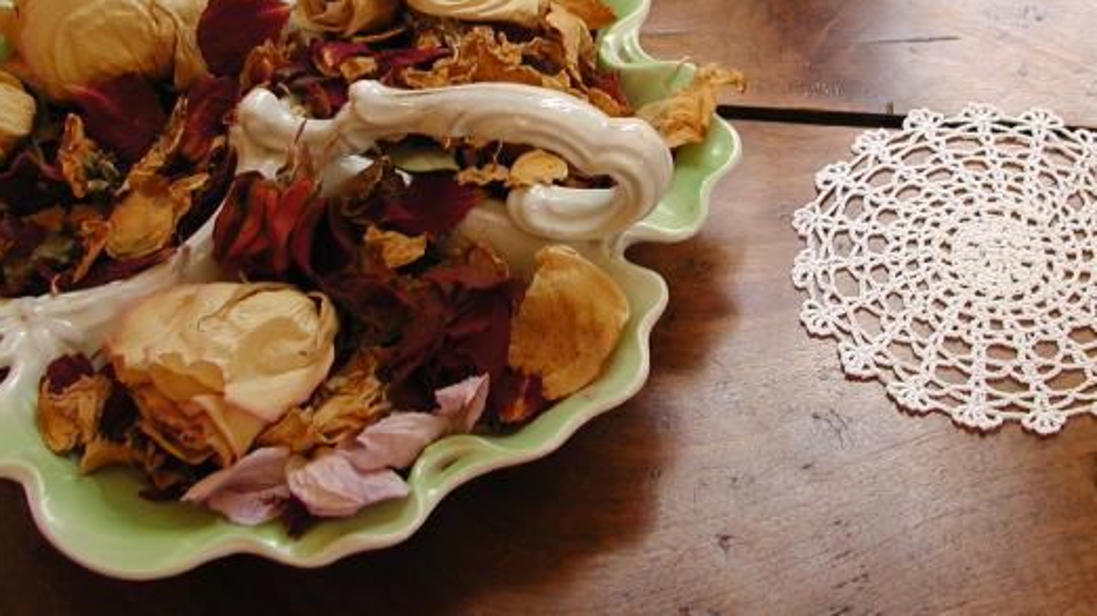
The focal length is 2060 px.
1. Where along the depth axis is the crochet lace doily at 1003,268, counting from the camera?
60.0 centimeters
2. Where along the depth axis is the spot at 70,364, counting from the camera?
53.1 centimeters
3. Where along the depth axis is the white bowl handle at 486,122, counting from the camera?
52.4 centimeters
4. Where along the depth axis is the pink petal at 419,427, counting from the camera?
51.8 centimeters
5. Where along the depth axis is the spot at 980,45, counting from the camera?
66.9 centimeters
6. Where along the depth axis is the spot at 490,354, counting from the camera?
53.3 centimeters
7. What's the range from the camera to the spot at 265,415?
51.2 centimeters
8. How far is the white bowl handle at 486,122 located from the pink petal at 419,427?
7.8 centimeters
